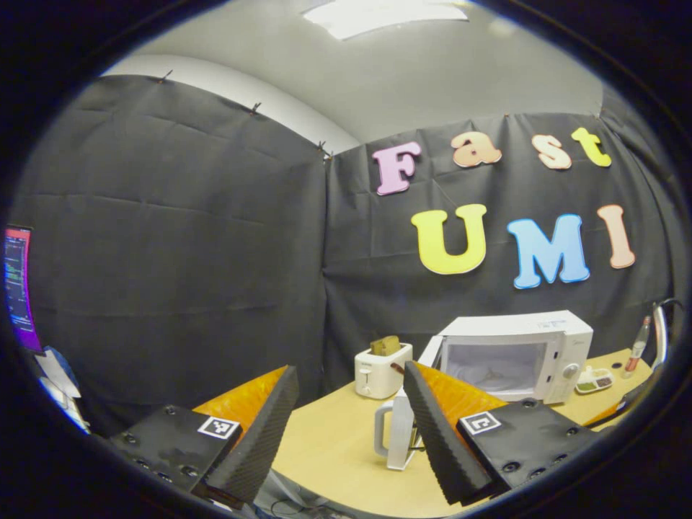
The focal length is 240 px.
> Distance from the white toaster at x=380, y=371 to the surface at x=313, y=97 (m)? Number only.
3.04
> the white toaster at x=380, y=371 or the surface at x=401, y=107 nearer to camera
white toaster at x=380, y=371
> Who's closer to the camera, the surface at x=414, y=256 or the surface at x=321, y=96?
surface at x=414, y=256
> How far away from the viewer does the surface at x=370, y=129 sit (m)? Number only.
2.67
